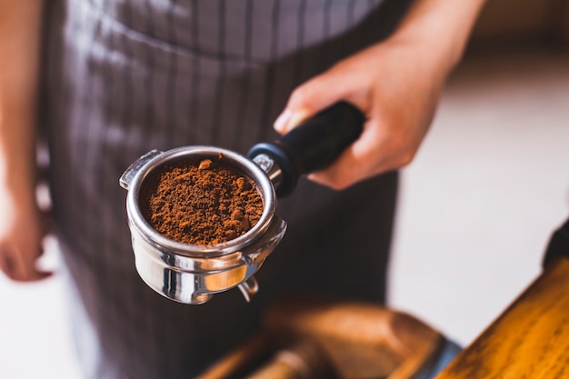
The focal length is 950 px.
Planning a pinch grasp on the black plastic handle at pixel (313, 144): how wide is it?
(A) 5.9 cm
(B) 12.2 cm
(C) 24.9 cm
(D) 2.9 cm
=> (D)
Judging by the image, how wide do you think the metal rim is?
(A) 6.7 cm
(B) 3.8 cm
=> (A)
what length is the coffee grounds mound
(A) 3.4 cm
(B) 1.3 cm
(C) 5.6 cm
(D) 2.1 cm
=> (C)
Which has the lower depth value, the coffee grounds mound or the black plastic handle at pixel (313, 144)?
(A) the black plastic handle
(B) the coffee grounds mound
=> (B)
